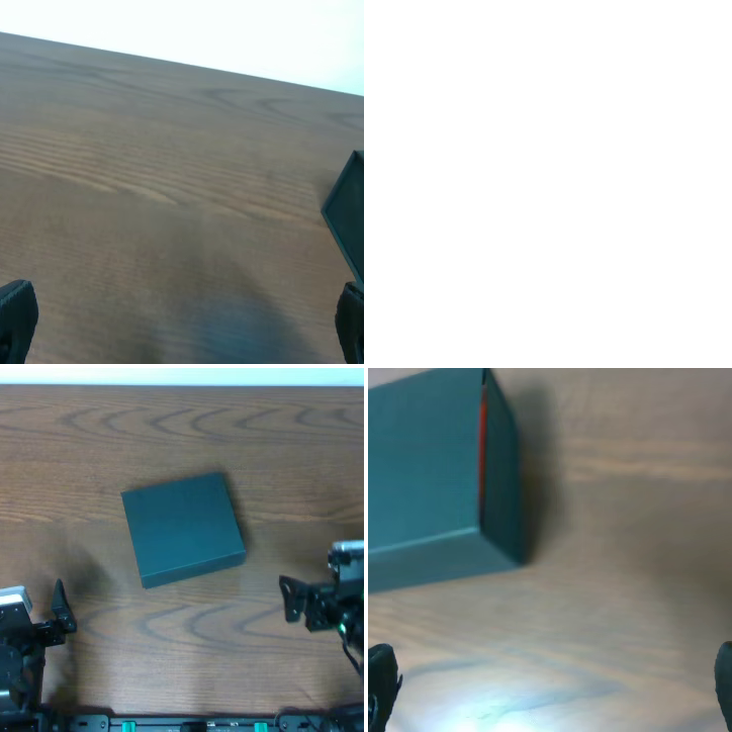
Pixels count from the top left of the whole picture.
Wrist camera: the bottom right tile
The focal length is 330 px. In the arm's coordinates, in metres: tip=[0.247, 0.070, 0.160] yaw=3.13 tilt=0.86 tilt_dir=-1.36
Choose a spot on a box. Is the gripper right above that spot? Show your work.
Box: at (382, 488)
Spot straight below the gripper: (606, 680)
Gap right in the image ≈ -0.156 m
Gap up in the image ≈ 0.134 m
Image right, in the arm's axes = (cos(yaw), sin(yaw)) = (cos(3.13), sin(3.13)) = (-1.000, 0.012)
Image up, in the arm's axes = (-sin(yaw), cos(yaw)) = (-0.012, -1.000)
Move = gap right × image right + gap up × image up = -0.156 × (-1.000, 0.012) + 0.134 × (-0.012, -1.000) = (0.154, -0.136) m
Goal = tip + move = (0.247, 0.070) + (0.154, -0.136) = (0.401, -0.066) m
Distance to move = √(0.154² + (-0.136)²) = 0.205 m
Lined up (within 0.02 m)? 0.205 ≥ 0.02, so no
